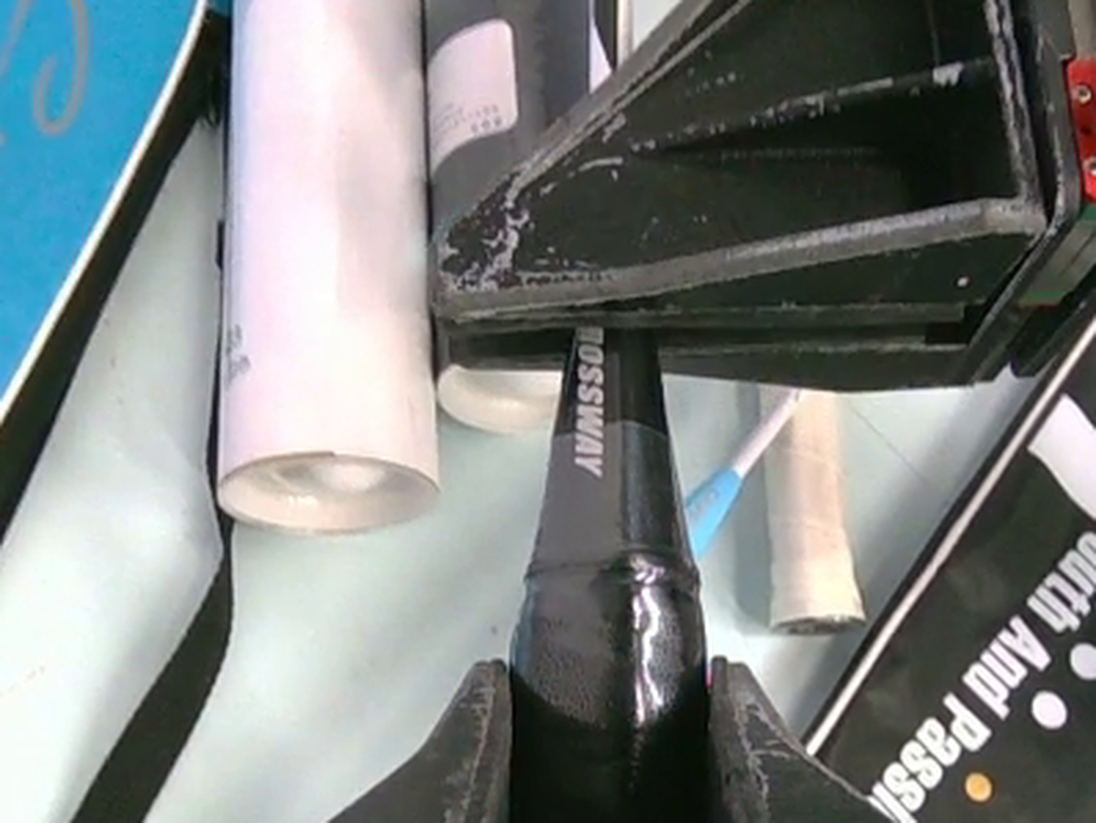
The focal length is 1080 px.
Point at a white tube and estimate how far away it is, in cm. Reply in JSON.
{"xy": [331, 411], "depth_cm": 30.3}
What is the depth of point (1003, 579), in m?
0.372
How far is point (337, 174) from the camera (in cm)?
33.1
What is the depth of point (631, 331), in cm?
15.3
